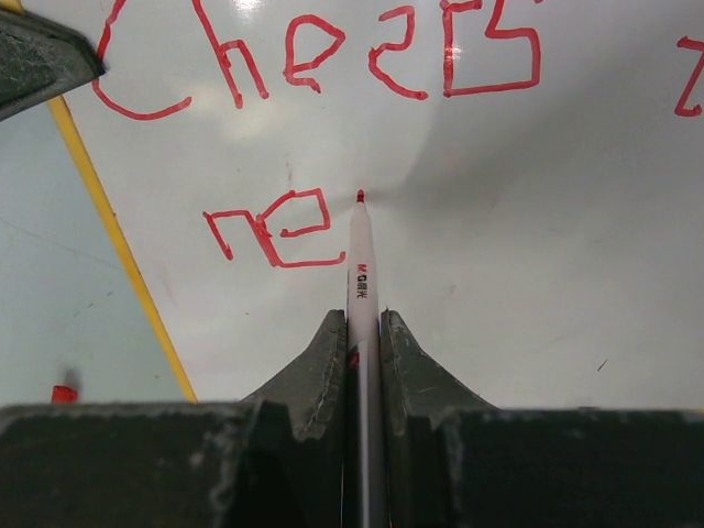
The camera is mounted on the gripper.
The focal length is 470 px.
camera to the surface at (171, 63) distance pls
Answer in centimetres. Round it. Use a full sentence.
The camera is separated from the surface at (171, 63) by 16 cm.

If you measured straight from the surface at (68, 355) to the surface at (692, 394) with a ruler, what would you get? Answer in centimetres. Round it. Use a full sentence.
Going straight from the surface at (68, 355) to the surface at (692, 394) covers 41 cm.

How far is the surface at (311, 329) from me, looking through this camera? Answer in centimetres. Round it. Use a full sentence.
The surface at (311, 329) has a depth from the camera of 25 cm.

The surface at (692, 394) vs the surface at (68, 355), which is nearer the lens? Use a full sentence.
Comparing how far the surface at (692, 394) and the surface at (68, 355) are from the camera, the nearer is the surface at (692, 394).

